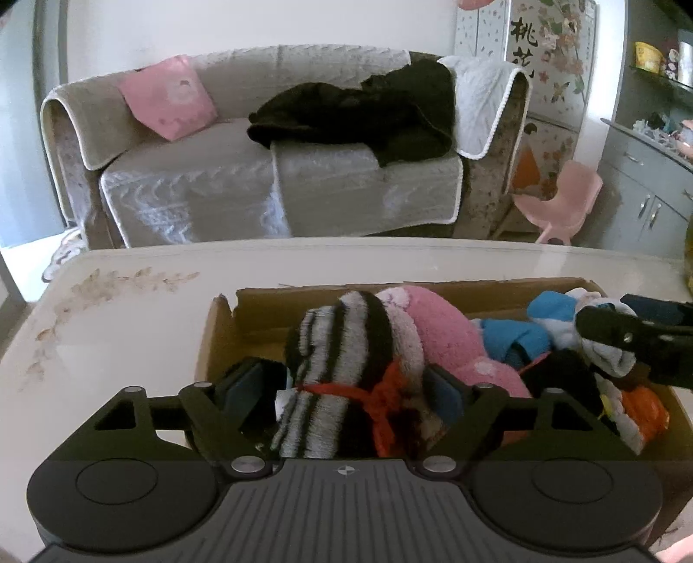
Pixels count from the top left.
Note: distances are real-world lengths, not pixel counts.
**How far is the spot at pixel (382, 56) away from the spot at pixel (312, 314)?**
1428 mm

**Straight-line distance, the spot at pixel (454, 539) to the spot at pixel (526, 287)?**
249 mm

**Tell me the distance between the spot at pixel (464, 431) and the spot at pixel (592, 250).**
494 mm

**Tell me the distance between the camera and the spot at pixel (454, 539).**
38 mm

**how far past the spot at pixel (312, 314) is the spot at pixel (592, 250), depth-wise**
253 mm

**Checking: how far is the spot at pixel (514, 47) from my camera right now?**
811 mm

